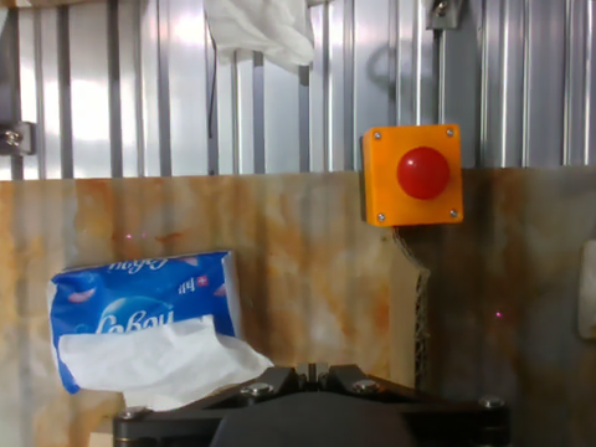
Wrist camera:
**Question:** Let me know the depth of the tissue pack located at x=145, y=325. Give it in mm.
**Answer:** 436 millimetres

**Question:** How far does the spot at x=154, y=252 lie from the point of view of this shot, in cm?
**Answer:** 49 centimetres

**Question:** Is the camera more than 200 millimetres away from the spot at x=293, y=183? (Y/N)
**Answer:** Y

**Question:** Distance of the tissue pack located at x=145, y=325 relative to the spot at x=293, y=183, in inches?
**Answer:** 7 inches

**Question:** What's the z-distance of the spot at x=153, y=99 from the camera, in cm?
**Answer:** 48 centimetres

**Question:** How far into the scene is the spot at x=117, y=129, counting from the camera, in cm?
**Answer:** 48 centimetres

